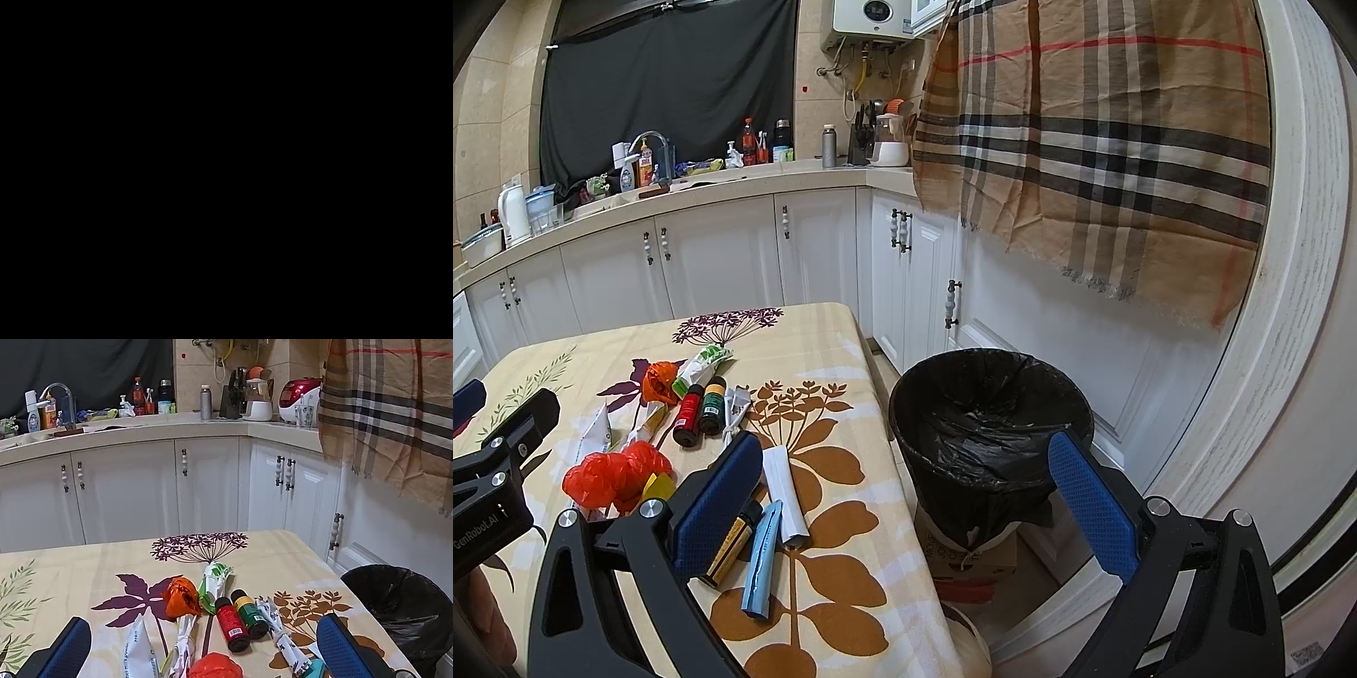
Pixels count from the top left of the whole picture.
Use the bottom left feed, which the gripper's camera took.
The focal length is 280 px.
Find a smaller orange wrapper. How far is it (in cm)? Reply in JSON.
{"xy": [181, 598], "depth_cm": 30.1}
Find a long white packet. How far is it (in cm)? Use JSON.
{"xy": [139, 674], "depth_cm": 21.8}
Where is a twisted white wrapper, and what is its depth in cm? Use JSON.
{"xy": [283, 636], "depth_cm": 26.5}
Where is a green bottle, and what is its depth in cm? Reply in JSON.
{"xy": [249, 613], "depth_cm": 29.1}
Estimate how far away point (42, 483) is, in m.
1.009
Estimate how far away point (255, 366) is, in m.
1.519
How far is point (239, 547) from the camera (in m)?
0.466
